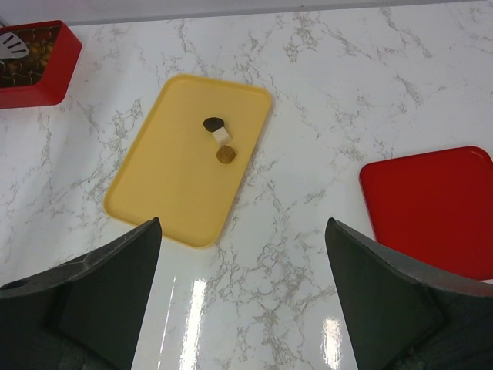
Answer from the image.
Would nudging the camera leftward bring the yellow tray seen at 172,177 closer to the middle of the view?

Yes

Suppose the red lid gets flicked horizontally so it crosses the whole picture before leaving. Does it go left or right?

Left

